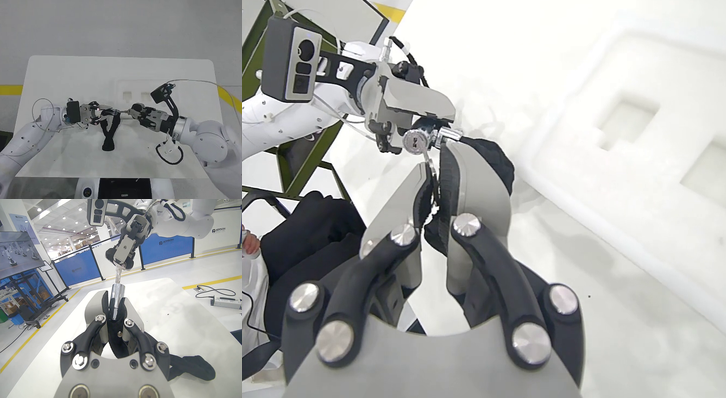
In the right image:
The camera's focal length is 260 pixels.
Let me know the depth of the keyhole located at <415, 139>. Answer in centimeters. Reply in plain English.
Answer: Roughly 17.6 centimetres from the viewpoint.
Taking 120 centimetres as the threshold, is the point at <275, 288> beyond it from the camera? Return a boolean.
Answer: false
What depth does the camera see the point at <700, 123> at? Answer in centimeters. Reply in plain English.
Answer: Maybe 22.8 centimetres.
Give me the depth of the point at <588, 34>. Answer in centimeters. Reply in plain English.
Answer: Looks like 31.5 centimetres.
Let me know the depth of the point at <387, 149>. Answer in centimeters. Reply in plain English.
Answer: The camera is 24.0 centimetres from the point at <387, 149>.
Identify whichever of the point at <617, 359> and the point at <425, 17> lies farther from the camera. Reply in plain English.
Answer: The point at <425, 17> is the farther one.
